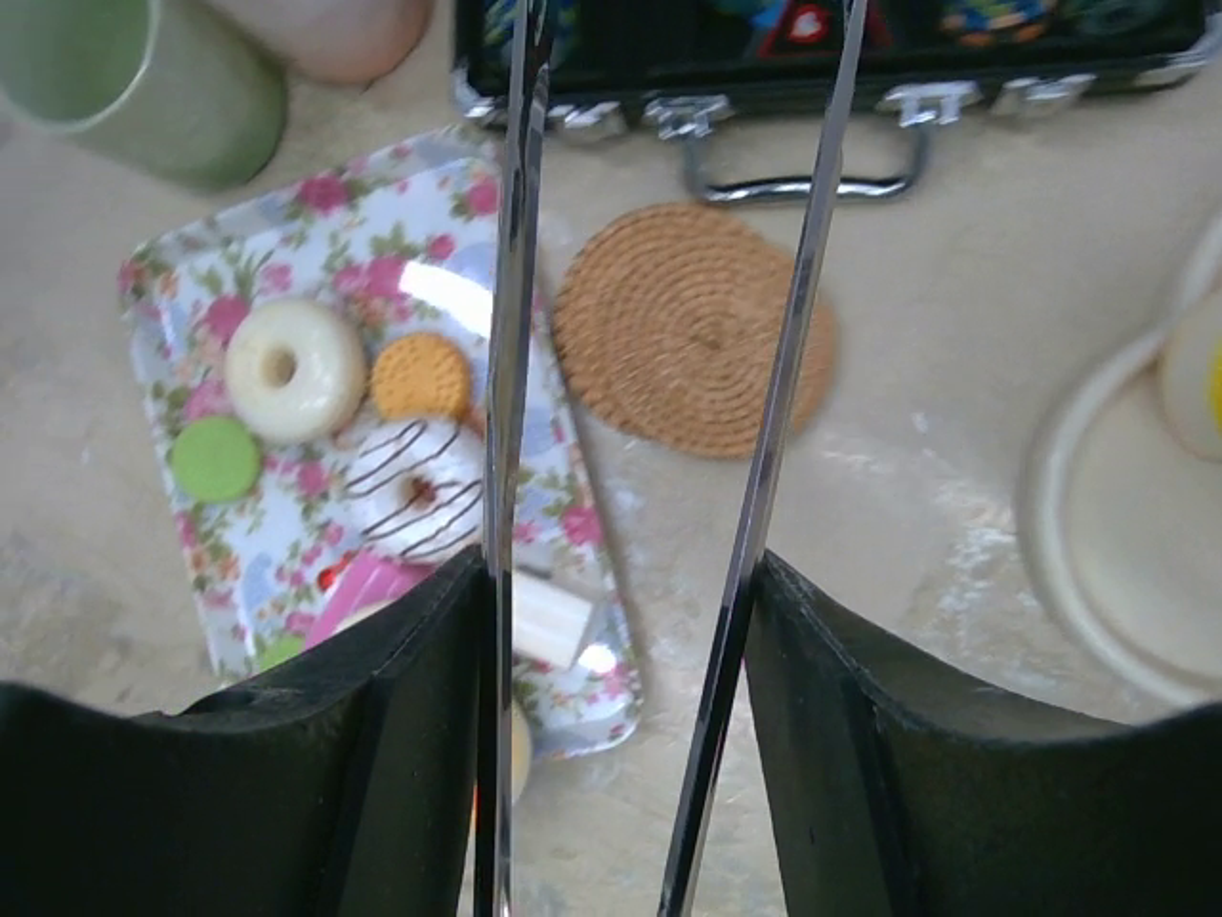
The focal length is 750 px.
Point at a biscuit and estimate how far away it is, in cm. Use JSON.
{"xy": [422, 373], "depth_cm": 35.2}
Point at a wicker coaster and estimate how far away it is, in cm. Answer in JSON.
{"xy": [673, 297], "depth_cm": 33.1}
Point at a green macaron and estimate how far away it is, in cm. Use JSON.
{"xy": [214, 453], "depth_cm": 37.4}
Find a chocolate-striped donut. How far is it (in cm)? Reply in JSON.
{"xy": [413, 482], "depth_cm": 33.3}
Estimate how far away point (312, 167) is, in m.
0.374
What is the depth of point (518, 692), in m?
0.360
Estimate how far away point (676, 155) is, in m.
0.340
